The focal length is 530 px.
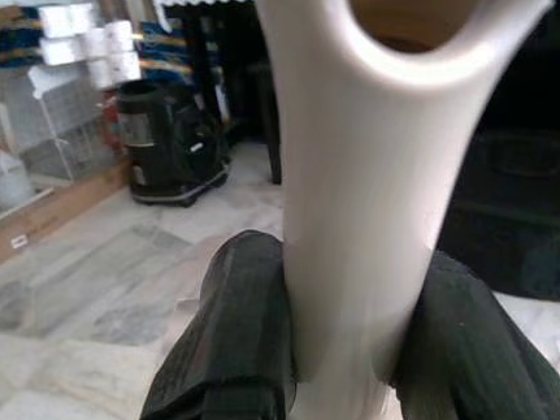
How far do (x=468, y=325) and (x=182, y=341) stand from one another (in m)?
0.040

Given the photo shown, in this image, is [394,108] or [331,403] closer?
[394,108]

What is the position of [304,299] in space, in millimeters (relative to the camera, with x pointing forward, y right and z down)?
(77, 4, 13)

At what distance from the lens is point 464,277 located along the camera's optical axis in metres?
0.083

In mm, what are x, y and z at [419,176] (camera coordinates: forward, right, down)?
(62, 17, -4)

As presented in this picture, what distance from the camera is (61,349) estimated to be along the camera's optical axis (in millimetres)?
1269

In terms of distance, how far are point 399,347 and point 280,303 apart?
2.0cm

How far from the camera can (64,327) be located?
1334mm

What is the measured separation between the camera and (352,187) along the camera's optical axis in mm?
62

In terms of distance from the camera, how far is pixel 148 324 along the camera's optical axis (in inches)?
51.07

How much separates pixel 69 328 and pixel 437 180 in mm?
1416

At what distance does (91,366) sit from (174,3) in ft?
3.805

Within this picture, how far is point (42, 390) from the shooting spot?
3.803 feet

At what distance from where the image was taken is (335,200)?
0.064 m

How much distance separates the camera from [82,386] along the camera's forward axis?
1.152m

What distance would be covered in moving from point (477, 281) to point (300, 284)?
0.030 m

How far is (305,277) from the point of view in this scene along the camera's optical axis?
2.94 inches

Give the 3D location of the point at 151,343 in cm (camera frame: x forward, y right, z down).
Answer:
(123.7, -30.4, 31.6)
